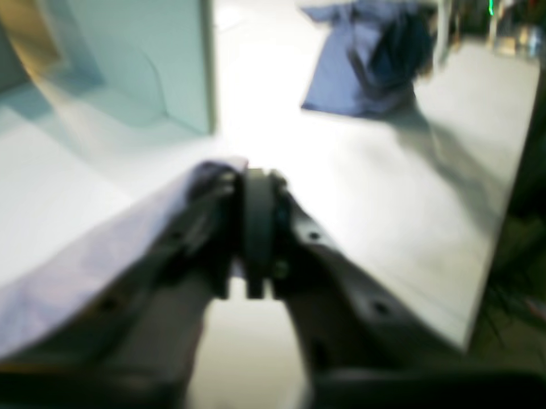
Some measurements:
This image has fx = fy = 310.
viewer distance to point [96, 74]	52.5 cm
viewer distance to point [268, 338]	26.5 cm
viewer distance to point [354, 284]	7.0 cm
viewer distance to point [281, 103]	50.8 cm
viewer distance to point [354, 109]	48.6 cm
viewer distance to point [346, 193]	39.3 cm
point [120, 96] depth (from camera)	51.3 cm
